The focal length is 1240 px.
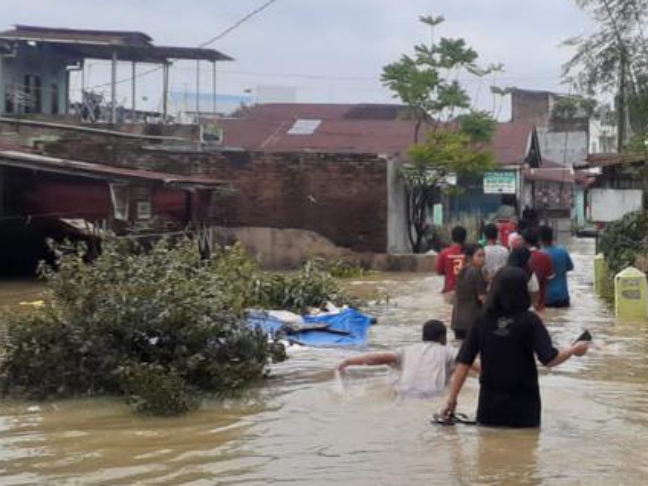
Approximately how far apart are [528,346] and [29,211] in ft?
65.0

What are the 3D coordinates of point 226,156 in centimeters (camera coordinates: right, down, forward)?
(-263, -239, 3532)

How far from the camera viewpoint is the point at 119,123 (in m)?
40.9

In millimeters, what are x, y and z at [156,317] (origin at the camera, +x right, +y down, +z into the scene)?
(-1433, 650, 11155)

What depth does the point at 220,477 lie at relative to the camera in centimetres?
835

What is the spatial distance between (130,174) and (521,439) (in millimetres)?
18019

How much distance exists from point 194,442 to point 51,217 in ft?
60.1

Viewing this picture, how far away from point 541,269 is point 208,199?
685 inches

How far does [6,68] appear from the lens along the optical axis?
37074 millimetres

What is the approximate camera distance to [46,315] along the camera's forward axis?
37.5ft

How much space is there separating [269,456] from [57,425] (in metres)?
2.00

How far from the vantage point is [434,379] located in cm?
1081

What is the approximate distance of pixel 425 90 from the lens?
40064 millimetres

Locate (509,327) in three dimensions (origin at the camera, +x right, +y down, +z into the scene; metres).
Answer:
(1.35, 0.62, 8.96)

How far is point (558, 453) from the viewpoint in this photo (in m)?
8.85

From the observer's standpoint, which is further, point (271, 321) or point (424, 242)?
point (424, 242)

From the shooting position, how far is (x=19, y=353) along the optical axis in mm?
11279

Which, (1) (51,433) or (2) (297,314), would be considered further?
(2) (297,314)

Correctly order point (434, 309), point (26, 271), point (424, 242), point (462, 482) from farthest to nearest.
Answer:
point (424, 242), point (26, 271), point (434, 309), point (462, 482)

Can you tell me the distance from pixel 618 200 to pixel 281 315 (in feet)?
112

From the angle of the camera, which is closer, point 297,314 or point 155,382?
point 155,382

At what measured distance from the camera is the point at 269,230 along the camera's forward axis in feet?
110

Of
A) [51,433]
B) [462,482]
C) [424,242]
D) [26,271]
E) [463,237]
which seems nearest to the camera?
[462,482]
